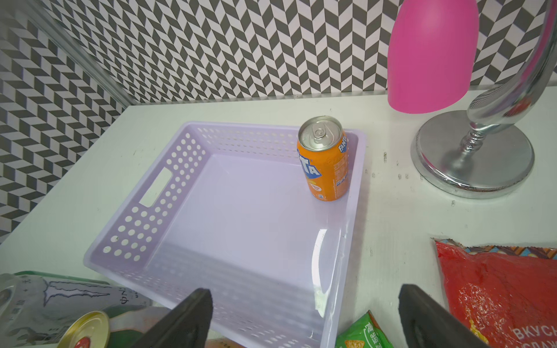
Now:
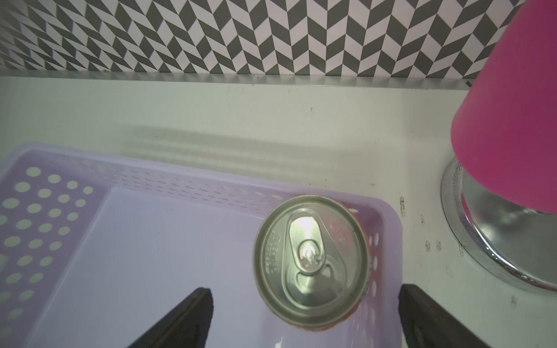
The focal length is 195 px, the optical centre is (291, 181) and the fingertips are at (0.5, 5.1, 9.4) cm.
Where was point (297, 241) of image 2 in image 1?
[315, 130]
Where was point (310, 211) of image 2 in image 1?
[320, 122]
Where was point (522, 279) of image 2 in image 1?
[458, 187]
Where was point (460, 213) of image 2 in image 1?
[418, 154]
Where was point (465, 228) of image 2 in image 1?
[421, 162]
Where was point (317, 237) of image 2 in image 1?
[323, 128]
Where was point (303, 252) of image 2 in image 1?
[317, 132]
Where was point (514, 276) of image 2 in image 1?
[453, 186]
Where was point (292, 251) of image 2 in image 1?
[313, 133]
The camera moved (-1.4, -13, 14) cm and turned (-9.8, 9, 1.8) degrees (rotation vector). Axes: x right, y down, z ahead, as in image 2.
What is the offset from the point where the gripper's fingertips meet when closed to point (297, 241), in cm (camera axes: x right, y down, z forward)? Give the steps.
Same point in image 1: (315, 130)
Lens distortion: small, but non-square pixels can throw off triangulation
Depth by eye ≈ 9.6 cm
Right of the camera ≈ 0.3 cm
Down from the camera ≈ 2.7 cm
Offset = (right, down, depth) - fingertips = (0.3, 2.7, 9.6) - (0.5, 5.1, 9.4) = (-0.2, -2.4, 0.2) cm
Between the fingers? no
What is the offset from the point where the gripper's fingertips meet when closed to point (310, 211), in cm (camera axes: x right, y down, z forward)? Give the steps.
Same point in image 1: (320, 122)
Lens distortion: small, but non-square pixels can throw off triangulation
Depth by eye ≈ 10.1 cm
Right of the camera = (x - centre x) * depth / focal length = (310 - 291) * 10.1 / 195 = 1.0 cm
Down from the camera = (y - centre y) * depth / focal length = (211 - 181) * 10.1 / 195 = 1.6 cm
Offset = (right, down, depth) - fingertips = (1.0, 1.6, 10.1) - (0.5, 5.1, 9.4) = (0.5, -3.5, 0.7) cm
Between the fingers? no
